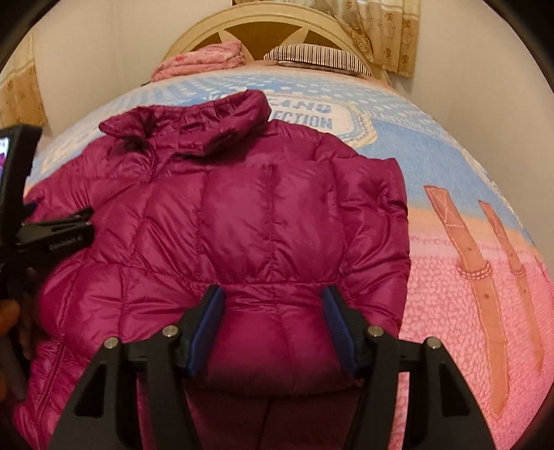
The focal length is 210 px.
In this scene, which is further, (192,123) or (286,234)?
(192,123)

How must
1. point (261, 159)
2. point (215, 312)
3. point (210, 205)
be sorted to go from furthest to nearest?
point (261, 159)
point (210, 205)
point (215, 312)

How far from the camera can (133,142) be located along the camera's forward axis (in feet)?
0.641

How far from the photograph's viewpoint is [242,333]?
0.096m

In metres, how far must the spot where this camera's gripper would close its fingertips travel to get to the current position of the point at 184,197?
0.091

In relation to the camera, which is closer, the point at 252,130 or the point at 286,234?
the point at 286,234

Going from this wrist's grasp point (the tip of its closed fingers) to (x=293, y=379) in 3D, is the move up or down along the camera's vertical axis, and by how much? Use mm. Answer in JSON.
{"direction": "down", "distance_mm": 28}

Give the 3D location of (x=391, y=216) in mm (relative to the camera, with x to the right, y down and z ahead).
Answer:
(80, -13, 124)

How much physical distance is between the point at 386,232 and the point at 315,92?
0.513 meters

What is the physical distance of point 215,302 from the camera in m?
0.094

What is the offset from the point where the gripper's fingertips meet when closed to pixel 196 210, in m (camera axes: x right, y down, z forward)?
(-0.050, -0.054, 0.003)

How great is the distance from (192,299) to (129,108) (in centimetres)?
71.6

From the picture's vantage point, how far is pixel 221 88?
486 millimetres

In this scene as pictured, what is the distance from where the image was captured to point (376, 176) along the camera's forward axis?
141 mm

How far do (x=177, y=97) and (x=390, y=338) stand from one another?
0.660 m

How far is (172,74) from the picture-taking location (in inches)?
34.86

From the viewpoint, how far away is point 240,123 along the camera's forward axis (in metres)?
0.160

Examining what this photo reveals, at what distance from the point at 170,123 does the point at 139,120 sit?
53 millimetres

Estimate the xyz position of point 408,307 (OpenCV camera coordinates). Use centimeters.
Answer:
(9.2, 4.8, 11.6)

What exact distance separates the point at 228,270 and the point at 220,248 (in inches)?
0.54

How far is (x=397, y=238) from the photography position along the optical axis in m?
0.113

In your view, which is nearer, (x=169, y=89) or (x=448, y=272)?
(x=448, y=272)

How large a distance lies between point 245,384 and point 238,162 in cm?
16.2

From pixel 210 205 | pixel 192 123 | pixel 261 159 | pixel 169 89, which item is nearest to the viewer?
pixel 210 205

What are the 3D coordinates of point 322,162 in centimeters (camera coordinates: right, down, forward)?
(4.2, -6.0, 16.2)

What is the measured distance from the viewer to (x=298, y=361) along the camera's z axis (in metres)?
0.084

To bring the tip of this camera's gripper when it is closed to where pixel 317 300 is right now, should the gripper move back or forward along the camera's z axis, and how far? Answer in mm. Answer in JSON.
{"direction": "back", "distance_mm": 20}
